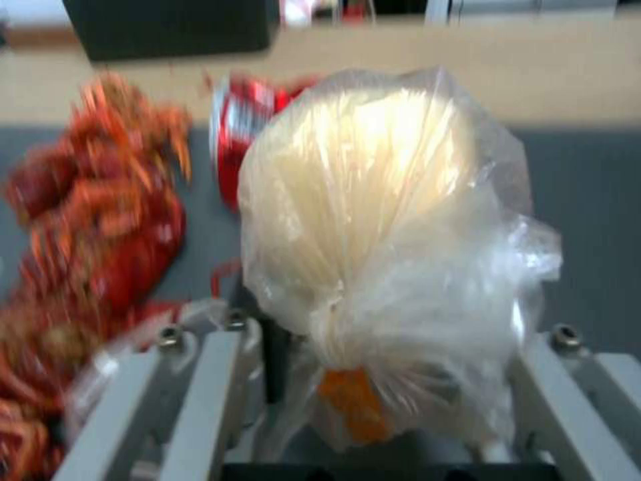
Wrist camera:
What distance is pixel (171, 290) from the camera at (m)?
0.166 m

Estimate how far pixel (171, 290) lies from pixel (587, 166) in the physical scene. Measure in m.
0.265 m

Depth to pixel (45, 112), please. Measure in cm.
33.0 cm

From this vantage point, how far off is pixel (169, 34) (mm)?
362 mm

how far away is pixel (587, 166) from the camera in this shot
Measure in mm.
213 mm

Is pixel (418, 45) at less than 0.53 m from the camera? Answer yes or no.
yes

